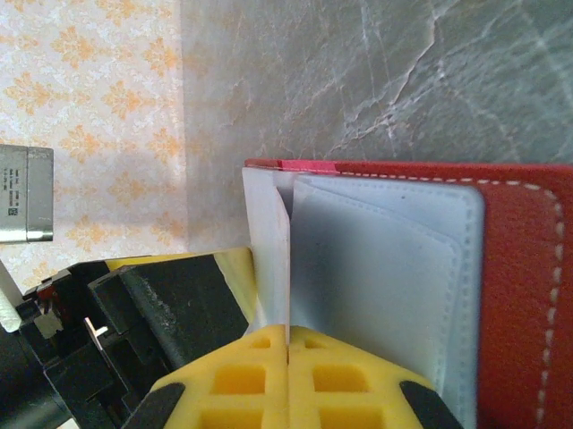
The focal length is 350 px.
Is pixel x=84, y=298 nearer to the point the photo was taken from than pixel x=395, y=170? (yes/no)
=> no
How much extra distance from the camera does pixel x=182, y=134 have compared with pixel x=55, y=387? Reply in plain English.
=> About 467 mm further away.
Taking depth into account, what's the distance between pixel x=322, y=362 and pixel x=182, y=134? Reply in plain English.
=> I'd say 579 mm.
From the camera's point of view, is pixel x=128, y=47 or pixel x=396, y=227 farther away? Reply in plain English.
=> Looks like pixel x=128, y=47.
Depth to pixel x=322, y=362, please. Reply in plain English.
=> I'd say 71 mm.
